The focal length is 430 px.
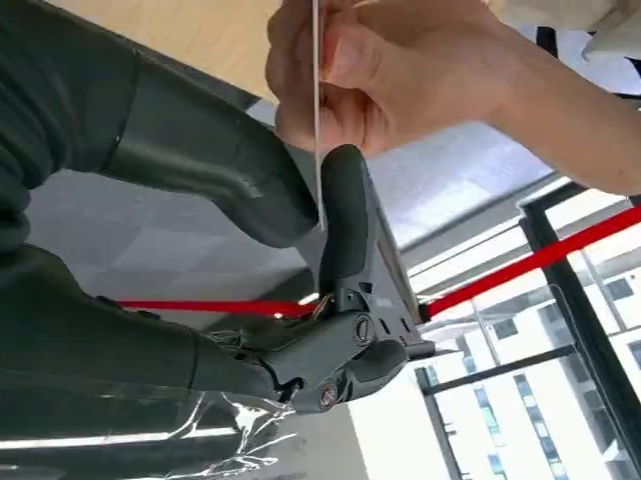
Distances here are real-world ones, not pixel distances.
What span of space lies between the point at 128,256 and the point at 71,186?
72.5 centimetres

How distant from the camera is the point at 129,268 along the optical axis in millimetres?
2536

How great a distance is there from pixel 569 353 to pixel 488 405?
2.511 ft

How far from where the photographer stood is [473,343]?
3.632m

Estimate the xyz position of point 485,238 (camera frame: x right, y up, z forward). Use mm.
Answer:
(1336, 12, 3469)

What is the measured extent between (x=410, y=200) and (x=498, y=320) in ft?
4.676

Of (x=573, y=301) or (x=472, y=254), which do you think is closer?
(x=573, y=301)

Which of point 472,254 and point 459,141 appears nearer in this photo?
point 459,141

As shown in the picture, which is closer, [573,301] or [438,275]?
[573,301]

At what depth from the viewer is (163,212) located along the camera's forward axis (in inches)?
83.00

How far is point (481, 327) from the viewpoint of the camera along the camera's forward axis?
359.8 cm

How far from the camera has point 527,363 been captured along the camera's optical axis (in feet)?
10.615

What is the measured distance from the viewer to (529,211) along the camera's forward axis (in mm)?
3338

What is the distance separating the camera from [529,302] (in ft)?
11.246

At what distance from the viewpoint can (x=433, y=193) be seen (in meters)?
2.886

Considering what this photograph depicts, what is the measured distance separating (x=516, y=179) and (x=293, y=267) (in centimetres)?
174.4

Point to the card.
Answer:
[315, 109]

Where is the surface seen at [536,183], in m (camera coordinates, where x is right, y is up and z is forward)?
(1.624, 0.425, 3.204)
